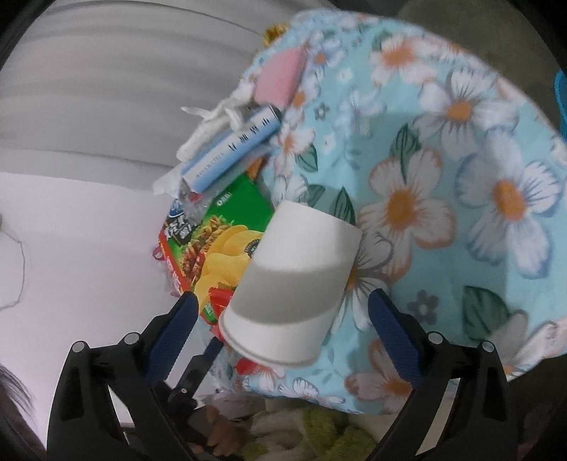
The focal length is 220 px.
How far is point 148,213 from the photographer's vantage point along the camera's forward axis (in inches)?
40.30

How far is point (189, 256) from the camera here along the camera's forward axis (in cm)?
20.7

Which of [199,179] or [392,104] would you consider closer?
[392,104]

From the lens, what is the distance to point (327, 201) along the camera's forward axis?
15.8 cm

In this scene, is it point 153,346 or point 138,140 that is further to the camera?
point 138,140

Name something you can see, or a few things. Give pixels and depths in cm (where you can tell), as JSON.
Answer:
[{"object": "pale blue carton", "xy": [230, 153], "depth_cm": 19.0}, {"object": "white paper cup", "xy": [291, 287]}]

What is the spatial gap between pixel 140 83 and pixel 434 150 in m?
1.170

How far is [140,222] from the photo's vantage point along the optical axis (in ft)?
3.399

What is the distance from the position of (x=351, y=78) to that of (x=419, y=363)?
0.196 meters

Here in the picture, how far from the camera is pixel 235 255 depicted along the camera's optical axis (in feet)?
0.557

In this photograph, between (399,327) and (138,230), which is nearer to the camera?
(399,327)

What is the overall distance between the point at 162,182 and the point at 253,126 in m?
0.152

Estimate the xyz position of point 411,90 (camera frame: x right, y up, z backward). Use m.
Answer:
(0.085, 0.093, -0.100)

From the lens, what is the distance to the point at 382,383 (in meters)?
0.097

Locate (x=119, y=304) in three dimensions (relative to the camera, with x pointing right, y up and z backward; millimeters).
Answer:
(-1011, -437, -1044)

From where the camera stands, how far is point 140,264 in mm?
1224

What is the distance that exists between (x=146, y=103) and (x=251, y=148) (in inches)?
40.37

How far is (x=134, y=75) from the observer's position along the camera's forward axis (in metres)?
0.644
